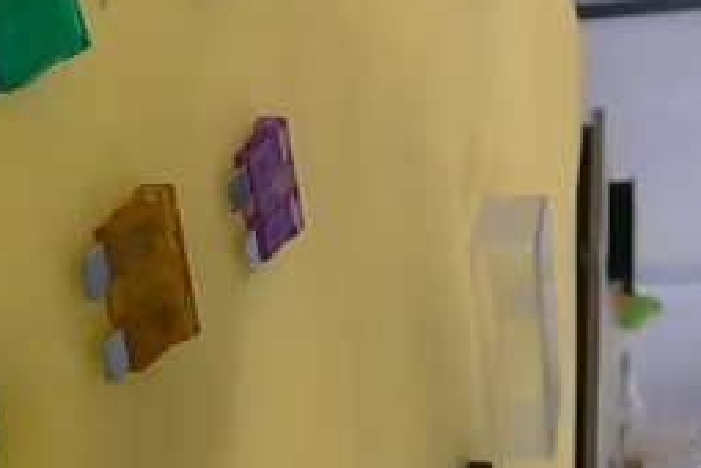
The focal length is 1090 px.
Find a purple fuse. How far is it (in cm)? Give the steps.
Location: (265, 183)
Opposite edges: (252, 127), (274, 252)
Apparent span = √((274 - 252)² + (252 - 127)²) = 127 px
Physical span ≈ 1.9 cm
Distance = focal length × physical span / apparent span = 1090 × 1.9 / 127 = 16.3 cm
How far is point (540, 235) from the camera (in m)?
0.34
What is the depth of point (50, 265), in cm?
10.9
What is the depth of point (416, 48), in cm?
27.0
